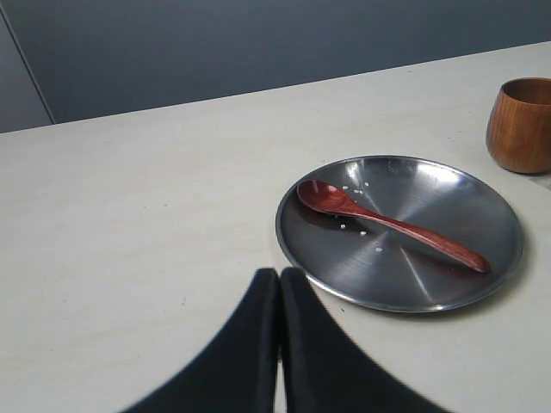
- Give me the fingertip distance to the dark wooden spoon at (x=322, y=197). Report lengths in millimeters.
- About 290 millimeters
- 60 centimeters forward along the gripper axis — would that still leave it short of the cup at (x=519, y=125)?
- No
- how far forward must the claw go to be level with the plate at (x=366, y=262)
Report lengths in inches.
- About 7.9 inches
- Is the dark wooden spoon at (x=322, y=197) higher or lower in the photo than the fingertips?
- Higher
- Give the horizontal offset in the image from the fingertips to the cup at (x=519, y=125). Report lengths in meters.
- Right 0.223 meters
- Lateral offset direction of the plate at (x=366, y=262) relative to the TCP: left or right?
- Right
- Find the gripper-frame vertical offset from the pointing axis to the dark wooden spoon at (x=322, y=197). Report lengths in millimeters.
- Down 79 millimeters
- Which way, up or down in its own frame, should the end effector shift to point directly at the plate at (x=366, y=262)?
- Down
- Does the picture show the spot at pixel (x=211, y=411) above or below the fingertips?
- Below
